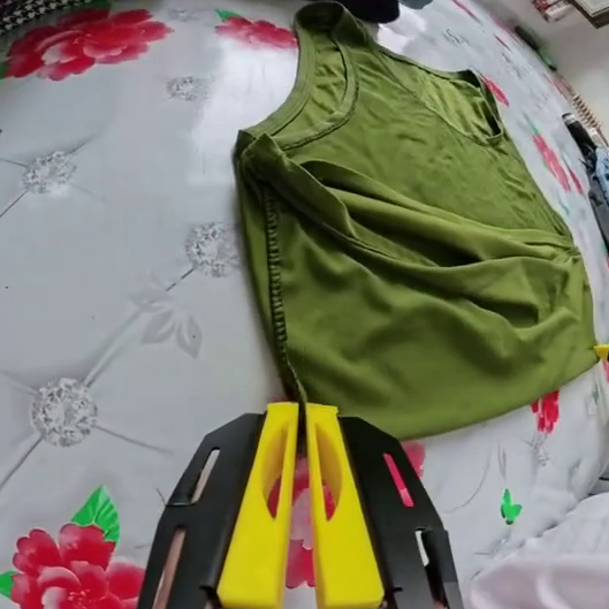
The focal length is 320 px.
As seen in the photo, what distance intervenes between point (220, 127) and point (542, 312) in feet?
1.151

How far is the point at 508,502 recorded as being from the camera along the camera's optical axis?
0.705 ft

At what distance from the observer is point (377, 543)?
2.31 inches

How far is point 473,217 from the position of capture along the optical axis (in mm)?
288

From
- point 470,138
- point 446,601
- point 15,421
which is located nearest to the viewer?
point 446,601

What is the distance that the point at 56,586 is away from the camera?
0.088 m

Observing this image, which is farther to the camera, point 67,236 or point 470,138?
point 470,138

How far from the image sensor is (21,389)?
0.389 feet

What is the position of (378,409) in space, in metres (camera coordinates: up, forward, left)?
(-0.065, 0.195, -0.047)

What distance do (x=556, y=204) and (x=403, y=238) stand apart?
426 millimetres

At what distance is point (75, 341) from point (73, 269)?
3.8 centimetres

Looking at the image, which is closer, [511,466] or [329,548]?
[329,548]

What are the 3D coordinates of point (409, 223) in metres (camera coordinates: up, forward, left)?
(0.062, 0.235, -0.075)

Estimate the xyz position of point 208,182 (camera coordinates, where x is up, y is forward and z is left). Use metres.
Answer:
(0.076, 0.191, 0.056)

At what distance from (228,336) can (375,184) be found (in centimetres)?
15.3

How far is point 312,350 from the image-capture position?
0.178 meters

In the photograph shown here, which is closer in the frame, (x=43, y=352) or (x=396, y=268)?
(x=43, y=352)

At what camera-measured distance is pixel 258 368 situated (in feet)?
0.553

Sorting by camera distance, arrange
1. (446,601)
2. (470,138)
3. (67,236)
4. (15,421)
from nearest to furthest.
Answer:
(446,601), (15,421), (67,236), (470,138)

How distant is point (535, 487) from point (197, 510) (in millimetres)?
338

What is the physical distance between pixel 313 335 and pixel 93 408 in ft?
0.402

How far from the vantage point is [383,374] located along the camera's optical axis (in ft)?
0.667

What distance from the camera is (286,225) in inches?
7.81
